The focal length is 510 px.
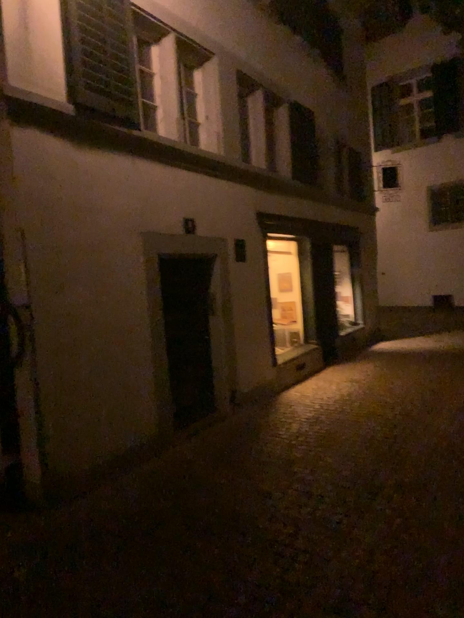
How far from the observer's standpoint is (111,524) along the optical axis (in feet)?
11.2

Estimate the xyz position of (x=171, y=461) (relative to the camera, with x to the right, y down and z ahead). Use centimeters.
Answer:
(-53, 141, 455)

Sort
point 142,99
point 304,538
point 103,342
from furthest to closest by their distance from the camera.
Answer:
point 142,99, point 103,342, point 304,538

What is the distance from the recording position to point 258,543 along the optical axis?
3.11 metres

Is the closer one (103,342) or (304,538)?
(304,538)

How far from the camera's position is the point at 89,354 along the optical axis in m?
4.09

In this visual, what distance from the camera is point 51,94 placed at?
3838 millimetres

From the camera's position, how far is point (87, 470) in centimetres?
400

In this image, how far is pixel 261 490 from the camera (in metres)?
3.88

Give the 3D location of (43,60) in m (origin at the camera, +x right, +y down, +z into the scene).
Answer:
(-1.37, -1.77, 3.76)

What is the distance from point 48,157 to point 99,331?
1.39m

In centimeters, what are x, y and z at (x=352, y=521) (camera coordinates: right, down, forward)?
(79, 143, 334)

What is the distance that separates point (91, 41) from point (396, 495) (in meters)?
4.15

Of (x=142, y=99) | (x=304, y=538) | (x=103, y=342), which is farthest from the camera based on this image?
(x=142, y=99)

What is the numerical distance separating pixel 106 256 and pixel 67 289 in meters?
0.53

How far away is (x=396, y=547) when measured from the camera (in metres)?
2.98

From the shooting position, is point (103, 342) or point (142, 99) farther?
point (142, 99)

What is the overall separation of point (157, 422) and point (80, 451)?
3.42ft

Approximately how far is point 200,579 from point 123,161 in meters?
3.34

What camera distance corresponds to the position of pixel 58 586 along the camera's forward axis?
2744mm

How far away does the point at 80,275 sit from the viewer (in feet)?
13.2

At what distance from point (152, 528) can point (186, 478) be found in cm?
83
